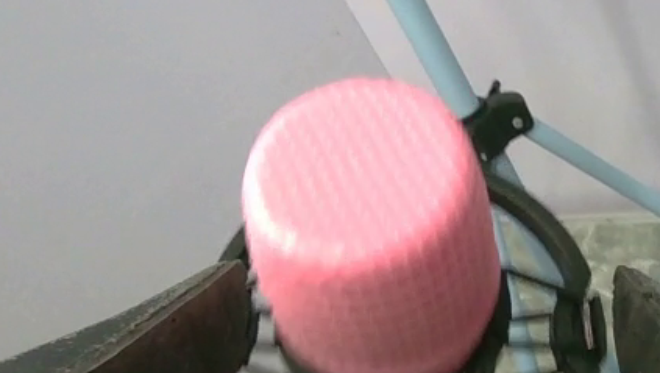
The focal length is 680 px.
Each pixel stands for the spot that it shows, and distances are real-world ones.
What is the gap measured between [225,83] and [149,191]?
0.134m

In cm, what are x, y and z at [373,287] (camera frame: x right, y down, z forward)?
(0.7, 1.6, 10.4)

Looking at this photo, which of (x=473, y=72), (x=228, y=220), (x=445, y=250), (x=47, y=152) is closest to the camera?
(x=445, y=250)

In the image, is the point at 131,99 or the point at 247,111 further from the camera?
the point at 247,111

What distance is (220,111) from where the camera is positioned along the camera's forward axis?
0.691 m

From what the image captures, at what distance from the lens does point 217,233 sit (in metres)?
0.680

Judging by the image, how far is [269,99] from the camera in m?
0.730

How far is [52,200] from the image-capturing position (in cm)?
58.8

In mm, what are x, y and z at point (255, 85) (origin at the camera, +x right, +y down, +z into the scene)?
(-73, -104, 720)

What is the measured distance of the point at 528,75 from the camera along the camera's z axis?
703 mm

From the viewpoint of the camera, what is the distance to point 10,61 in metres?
0.576

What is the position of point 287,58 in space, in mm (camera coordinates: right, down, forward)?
(-42, -137, 746)

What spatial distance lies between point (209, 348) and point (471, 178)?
0.060 meters

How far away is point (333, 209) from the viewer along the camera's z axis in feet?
0.346

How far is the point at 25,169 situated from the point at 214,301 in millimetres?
492

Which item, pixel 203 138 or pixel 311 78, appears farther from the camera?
pixel 311 78

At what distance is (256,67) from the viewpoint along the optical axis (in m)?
0.721

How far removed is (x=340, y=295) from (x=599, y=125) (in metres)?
0.655

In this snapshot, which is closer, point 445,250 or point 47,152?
point 445,250

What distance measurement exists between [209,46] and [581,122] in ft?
1.284

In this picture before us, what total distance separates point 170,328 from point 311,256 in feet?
0.090

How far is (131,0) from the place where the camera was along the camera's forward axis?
641 mm

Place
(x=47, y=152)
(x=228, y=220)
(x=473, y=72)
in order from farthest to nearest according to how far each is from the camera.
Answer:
(x=473, y=72) > (x=228, y=220) > (x=47, y=152)
